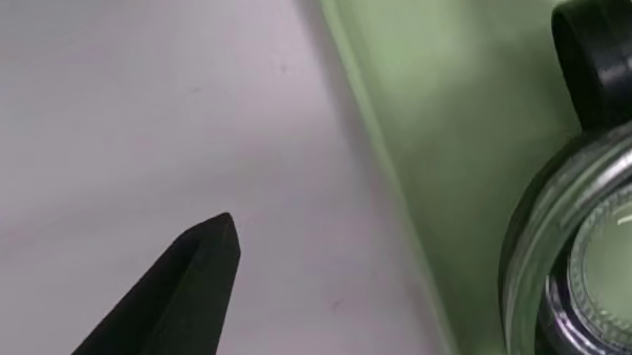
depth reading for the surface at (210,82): 17 cm
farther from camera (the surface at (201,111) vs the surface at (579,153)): The surface at (201,111)
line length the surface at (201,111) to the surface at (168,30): 2 cm
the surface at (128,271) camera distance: 18 cm
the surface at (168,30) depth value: 17 cm
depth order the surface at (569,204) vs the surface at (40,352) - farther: The surface at (40,352)
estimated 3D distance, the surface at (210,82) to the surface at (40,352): 8 cm
